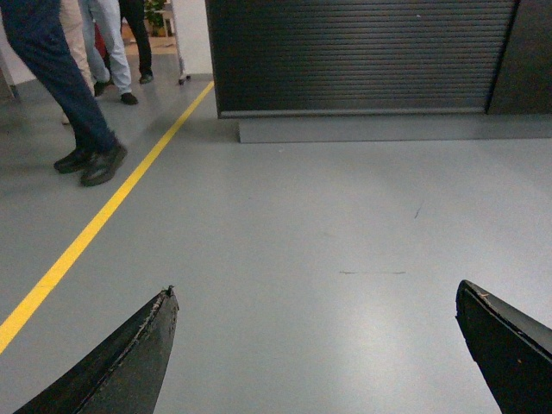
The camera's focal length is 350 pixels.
Taking the spot at pixel (373, 379) as the reference, the spot at pixel (479, 271) is farther away by 279 millimetres.
